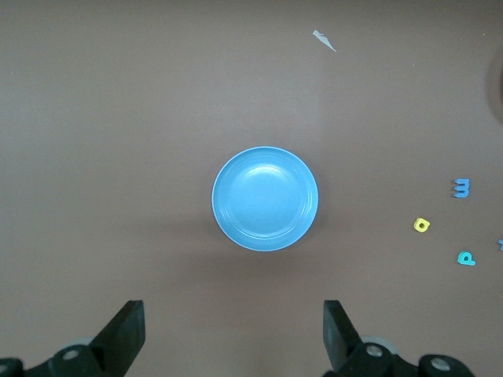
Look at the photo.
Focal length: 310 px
The up/down move of the end effector in its own frame that lines it up with the blue plate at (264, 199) is 0.010 m up.
Along where the gripper points, the separation between its tips and the blue plate is 0.421 m.
The lateral correction needed for the blue plate is to the right.
